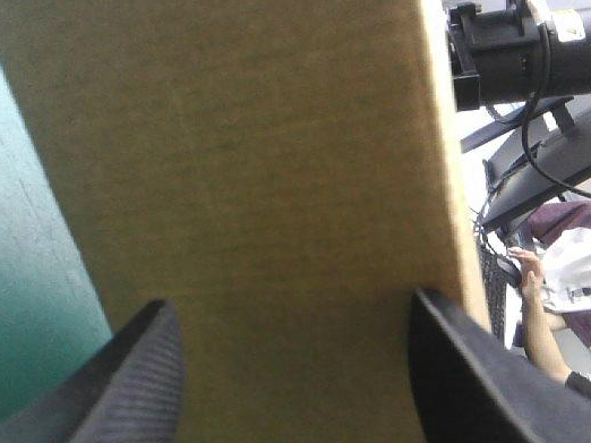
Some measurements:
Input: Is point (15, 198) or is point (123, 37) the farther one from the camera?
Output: point (15, 198)
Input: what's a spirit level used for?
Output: it's used to check whether a surface is perfectly horizontal or vertical.
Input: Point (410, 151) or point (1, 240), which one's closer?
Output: point (410, 151)
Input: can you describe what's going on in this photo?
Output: a big flat brown object fills most of the view, with two blurry dark gripper fingers at the bottom edge. there's a green surface on the left, and on the right you can see black equipment with a cable. part of a person's arm and hand shows at the right edge too.
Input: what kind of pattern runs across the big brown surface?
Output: faint parallel lines
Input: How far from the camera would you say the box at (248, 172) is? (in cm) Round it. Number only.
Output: 12
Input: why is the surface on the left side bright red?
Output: it's not red, it's teal green
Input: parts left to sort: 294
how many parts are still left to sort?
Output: 294 parts
